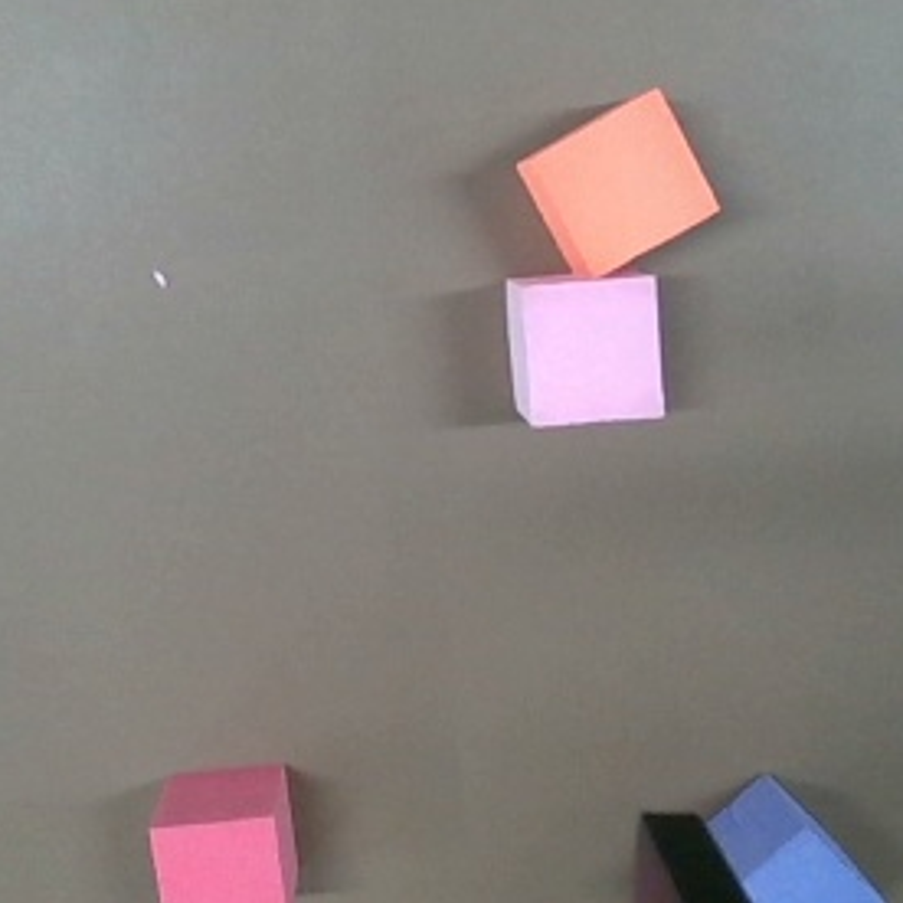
From the image, the width of the orange foam cube at pixel (619, 181) is estimated at 3 inches.
From the viewpoint of this photo, the purple foam cube at pixel (799, 871) is 24 inches away.
Straight-line distance, the crimson-red foam cube at pixel (224, 852) to the pale pink foam cube at pixel (590, 348): 11 inches.
